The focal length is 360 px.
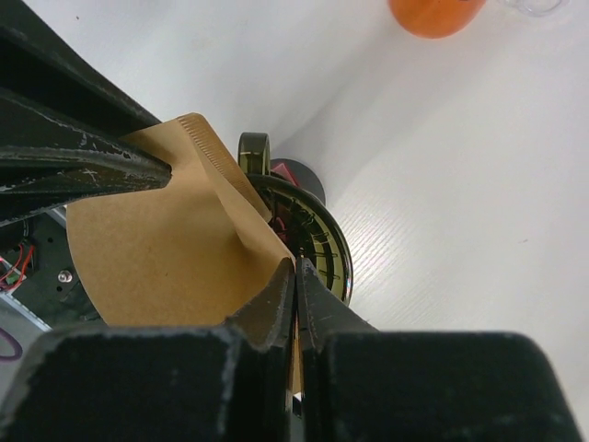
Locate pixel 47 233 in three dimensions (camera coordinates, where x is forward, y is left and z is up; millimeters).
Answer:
(385, 272, -11)

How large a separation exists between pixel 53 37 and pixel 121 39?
0.306 metres

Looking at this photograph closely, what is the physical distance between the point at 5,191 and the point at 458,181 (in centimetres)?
36.8

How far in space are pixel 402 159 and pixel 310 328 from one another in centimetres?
32.0

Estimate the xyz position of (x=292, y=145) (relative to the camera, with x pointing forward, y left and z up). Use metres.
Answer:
(0.366, 0.007, 0.079)

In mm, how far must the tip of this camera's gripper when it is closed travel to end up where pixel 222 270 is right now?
38

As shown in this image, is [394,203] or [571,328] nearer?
[394,203]

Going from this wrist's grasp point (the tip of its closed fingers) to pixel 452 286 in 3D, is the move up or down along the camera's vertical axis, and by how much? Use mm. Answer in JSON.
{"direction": "down", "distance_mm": 54}

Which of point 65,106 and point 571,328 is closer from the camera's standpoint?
point 65,106

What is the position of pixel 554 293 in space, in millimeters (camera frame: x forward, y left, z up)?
(397, -285, -78)

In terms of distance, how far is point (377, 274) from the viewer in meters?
0.396

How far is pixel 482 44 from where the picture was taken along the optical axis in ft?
1.121

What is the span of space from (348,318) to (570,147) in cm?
39.6

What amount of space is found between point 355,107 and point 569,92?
0.210 metres

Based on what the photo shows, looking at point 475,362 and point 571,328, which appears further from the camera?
point 571,328

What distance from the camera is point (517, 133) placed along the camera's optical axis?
359 mm

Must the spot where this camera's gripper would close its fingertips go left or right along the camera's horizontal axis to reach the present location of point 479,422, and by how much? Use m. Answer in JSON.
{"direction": "right", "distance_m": 0.016}

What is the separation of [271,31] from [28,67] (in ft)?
0.967

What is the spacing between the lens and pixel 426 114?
0.357 m

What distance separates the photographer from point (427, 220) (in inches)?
14.99

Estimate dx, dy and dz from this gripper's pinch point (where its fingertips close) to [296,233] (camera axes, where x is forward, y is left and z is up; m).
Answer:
(0.044, 0.000, 0.011)

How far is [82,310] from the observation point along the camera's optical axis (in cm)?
40.8

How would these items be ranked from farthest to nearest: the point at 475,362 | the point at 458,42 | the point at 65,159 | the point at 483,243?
the point at 483,243 > the point at 458,42 > the point at 65,159 > the point at 475,362

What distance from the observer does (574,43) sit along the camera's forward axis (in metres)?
0.340

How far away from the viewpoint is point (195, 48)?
1.141 feet

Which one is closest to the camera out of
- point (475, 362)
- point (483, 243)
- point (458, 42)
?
point (475, 362)

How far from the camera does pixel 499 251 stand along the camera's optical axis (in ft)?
1.270
